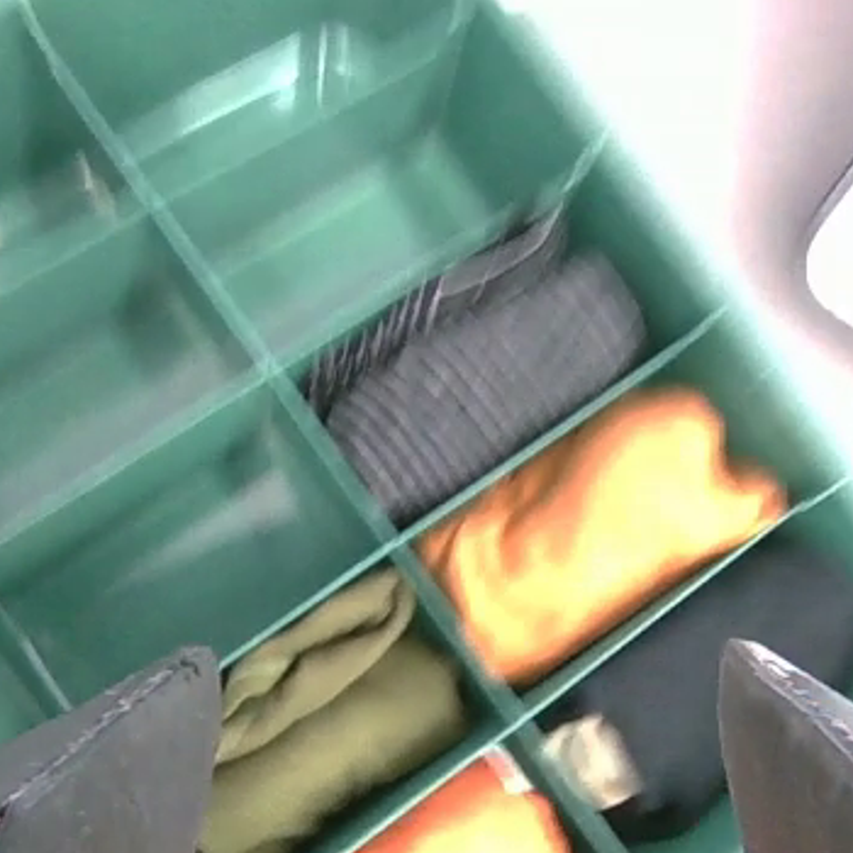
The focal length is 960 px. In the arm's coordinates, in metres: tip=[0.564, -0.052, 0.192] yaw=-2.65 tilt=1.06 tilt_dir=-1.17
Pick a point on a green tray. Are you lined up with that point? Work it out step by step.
Green tray: pixel (10, 281)
Going straight down, the gripper lands at: (404, 691)
Offset right in the picture: about -0.110 m
Offset up in the picture: about 0.111 m
Picture right, in the arm's axes = (cos(yaw), sin(yaw)) = (cos(-2.65), sin(-2.65)) = (-0.882, -0.472)
Picture up, in the arm's axes = (-sin(yaw), cos(yaw)) = (0.472, -0.882)
Move = offset right * picture right + offset up * picture up = -0.110 * (-0.882, -0.472) + 0.111 * (0.472, -0.882) = (0.149, -0.046) m
New position = tip + move = (0.564, -0.052) + (0.149, -0.046) = (0.713, -0.098) m
Distance to move = sqrt(0.149^2 + (-0.046)^2) = 0.156 m
Lined up (within 0.02 m)? 0.156 >= 0.02, so no
